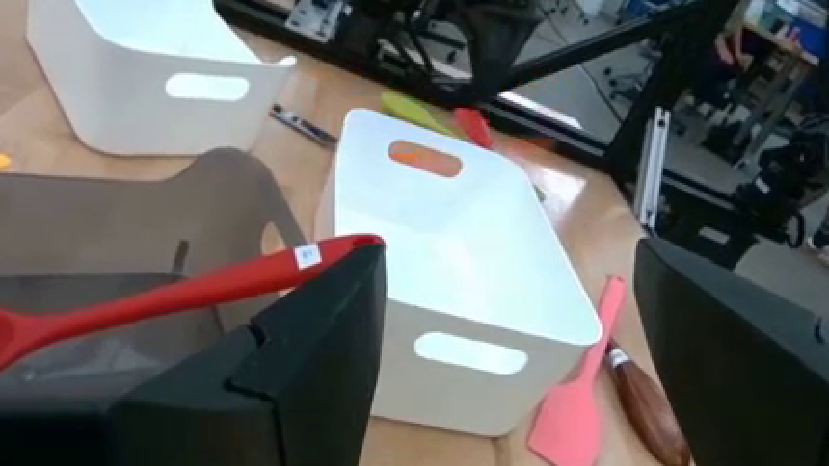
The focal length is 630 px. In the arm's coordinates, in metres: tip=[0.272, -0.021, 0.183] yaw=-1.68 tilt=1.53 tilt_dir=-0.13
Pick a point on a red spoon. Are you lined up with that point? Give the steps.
Red spoon: at (80, 320)
Spot straight below the gripper: below the picture
Offset right in the picture ≈ -0.101 m
Offset up in the picture ≈ 0.099 m
Picture right, in the arm's axes = (cos(yaw), sin(yaw)) = (cos(-1.68), sin(-1.68)) = (-0.109, -0.994)
Picture up, in the arm's axes = (-sin(yaw), cos(yaw)) = (0.994, -0.109)
Move = offset right × picture right + offset up × picture up = -0.101 × (-0.109, -0.994) + 0.099 × (0.994, -0.109) = (0.109, 0.090) m
Target = tip + move = (0.272, -0.021) + (0.109, 0.090) = (0.381, 0.069) m
Length of the move = √(0.109² + 0.090²) = 0.141 m
Lined up (within 0.02 m)? 0.141 ≥ 0.02, so no
